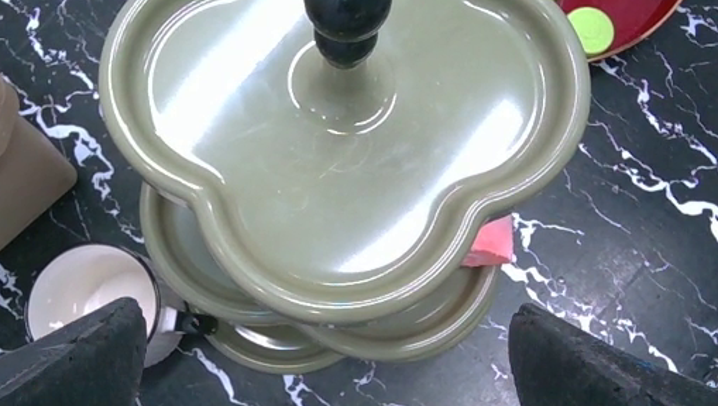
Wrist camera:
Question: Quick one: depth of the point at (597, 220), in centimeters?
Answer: About 51.3 cm

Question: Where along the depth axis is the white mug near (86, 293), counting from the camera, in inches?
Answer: About 15.2 in

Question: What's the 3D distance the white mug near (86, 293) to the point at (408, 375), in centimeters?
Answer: About 24.6 cm

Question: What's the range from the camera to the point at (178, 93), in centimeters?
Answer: About 26.1 cm

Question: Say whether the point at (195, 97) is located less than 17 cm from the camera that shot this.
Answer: No

